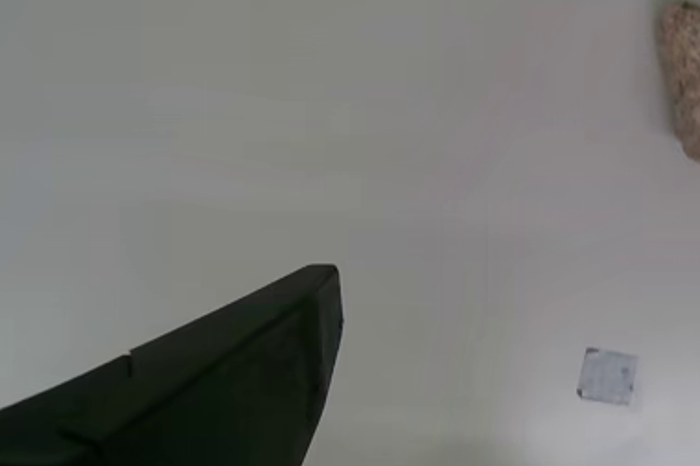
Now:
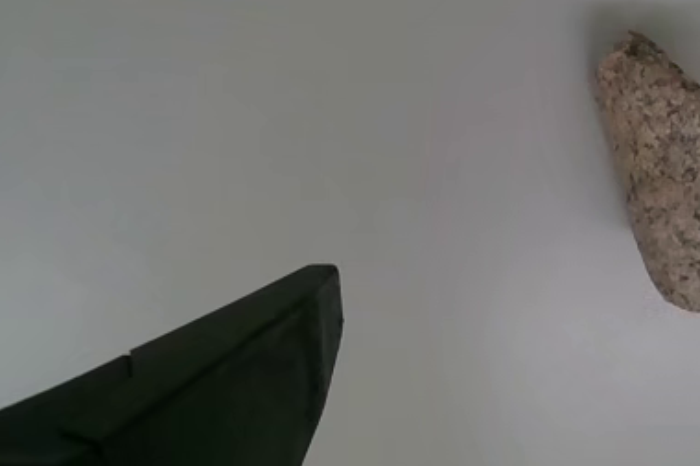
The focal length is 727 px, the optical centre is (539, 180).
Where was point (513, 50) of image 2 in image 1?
[608, 6]
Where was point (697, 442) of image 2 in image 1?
out of view
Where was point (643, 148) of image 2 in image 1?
[690, 61]
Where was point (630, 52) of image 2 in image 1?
[684, 6]
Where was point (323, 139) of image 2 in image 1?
[482, 51]
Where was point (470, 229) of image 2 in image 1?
[568, 122]
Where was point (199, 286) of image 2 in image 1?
[382, 146]
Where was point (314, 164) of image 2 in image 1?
[473, 68]
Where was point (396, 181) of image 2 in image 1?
[525, 84]
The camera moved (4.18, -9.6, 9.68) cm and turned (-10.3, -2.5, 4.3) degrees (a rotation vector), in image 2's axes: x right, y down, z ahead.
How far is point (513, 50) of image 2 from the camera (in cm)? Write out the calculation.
Same point in image 1: (608, 6)
Lens distortion: small
Corrected for the turn = (608, 6) rotated by (10.3, 2.5, -4.3) degrees = (626, -148)
Parallax in y = -148 - 50 = -198 px
Pixels from centre = -148 - 180 = -328 px
Depth = (focal length × move down - pixels from centre × move ahead) / parallax = (727 × (-9.6) - (-328) × 9.68) / (-198) = (-6979.2 - (-3175.04)) / (-198) = -3804.16 / (-198) = 19.2 cm
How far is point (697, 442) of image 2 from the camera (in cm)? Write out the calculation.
Same point in image 1: out of view, so can't triangulate
Estimated depth ≈ 23.2 cm
